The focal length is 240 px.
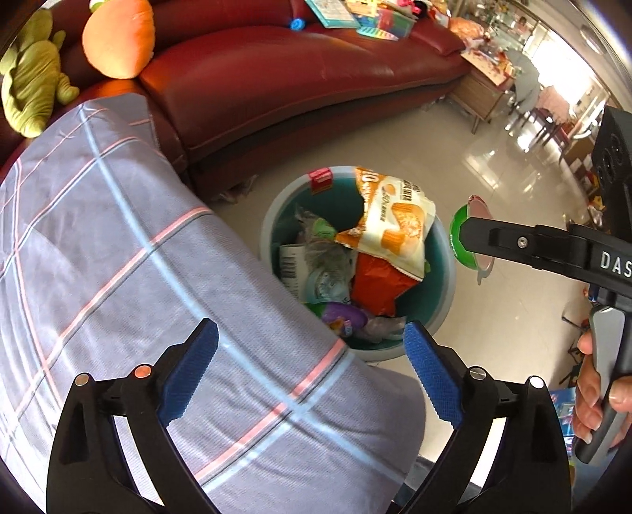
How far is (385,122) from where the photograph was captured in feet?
3.52

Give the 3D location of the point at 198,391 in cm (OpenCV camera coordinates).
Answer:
(-7.0, 8.4, 12.5)

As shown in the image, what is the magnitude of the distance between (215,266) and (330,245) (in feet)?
0.48

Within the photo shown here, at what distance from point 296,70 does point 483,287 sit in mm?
971

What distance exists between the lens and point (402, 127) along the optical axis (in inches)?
42.98

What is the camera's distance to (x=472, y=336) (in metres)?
0.69

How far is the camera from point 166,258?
0.16 m

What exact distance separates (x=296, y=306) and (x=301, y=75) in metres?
0.55

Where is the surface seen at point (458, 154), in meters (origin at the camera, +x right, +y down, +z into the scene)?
(0.861, -0.590, 1.122)

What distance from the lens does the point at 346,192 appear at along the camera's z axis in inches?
12.63

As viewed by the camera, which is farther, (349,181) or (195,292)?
(349,181)

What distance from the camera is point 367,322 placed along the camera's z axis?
0.27m

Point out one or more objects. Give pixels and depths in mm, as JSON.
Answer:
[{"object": "pale blue bin", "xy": [269, 222], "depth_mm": 247}, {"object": "tub", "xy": [458, 237], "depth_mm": 120}, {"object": "plaid cloth", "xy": [119, 237], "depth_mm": 154}, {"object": "dark red sofa", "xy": [296, 79], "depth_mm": 455}]

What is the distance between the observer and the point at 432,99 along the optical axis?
1.03 m

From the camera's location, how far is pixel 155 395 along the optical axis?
5.6cm

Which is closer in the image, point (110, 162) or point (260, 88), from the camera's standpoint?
point (110, 162)

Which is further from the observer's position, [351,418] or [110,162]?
[110,162]

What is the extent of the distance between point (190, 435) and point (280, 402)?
0.07 meters
